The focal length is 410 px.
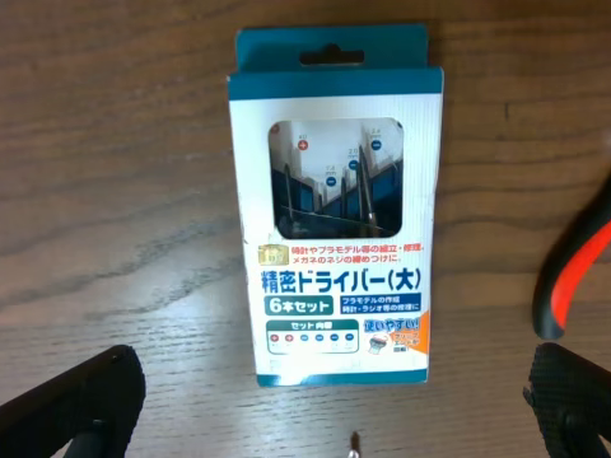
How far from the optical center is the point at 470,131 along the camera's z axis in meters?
0.167

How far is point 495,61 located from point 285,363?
0.496 ft

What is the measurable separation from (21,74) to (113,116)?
3.9 cm

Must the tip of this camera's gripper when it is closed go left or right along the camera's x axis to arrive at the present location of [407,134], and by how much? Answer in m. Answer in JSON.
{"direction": "right", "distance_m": 0.032}

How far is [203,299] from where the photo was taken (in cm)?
19.6

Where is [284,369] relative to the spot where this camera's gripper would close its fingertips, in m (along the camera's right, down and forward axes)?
(-0.014, 0.026, 0.085)

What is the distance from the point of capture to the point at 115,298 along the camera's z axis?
7.80 inches

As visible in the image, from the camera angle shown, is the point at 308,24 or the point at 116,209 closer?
the point at 308,24

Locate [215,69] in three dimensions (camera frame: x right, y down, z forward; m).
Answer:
(-0.035, -0.063, 0.165)

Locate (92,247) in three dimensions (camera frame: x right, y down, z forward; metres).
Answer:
(-0.096, 0.008, 0.191)

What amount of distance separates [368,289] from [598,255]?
0.361ft

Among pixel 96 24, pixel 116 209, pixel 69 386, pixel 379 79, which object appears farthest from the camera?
pixel 116 209

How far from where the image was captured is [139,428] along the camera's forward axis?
221 millimetres

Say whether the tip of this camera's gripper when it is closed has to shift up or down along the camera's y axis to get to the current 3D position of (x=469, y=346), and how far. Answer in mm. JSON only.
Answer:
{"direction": "down", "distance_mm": 23}

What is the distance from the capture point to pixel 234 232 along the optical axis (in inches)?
7.29

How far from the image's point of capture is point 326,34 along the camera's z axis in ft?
0.517

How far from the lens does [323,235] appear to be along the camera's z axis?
0.161 m

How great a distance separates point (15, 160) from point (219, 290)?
10.2 centimetres

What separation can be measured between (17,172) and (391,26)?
0.548 ft

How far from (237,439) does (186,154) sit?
0.150m

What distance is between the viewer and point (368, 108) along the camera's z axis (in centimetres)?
14.4

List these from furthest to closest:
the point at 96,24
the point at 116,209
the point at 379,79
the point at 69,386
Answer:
the point at 116,209
the point at 96,24
the point at 379,79
the point at 69,386

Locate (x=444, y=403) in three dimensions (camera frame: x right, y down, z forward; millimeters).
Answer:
(72, 90, 208)

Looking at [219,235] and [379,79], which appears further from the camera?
[219,235]

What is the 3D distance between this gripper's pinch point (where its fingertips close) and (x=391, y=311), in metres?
0.078

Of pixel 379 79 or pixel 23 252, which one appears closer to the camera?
pixel 379 79

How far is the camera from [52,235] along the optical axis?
190mm
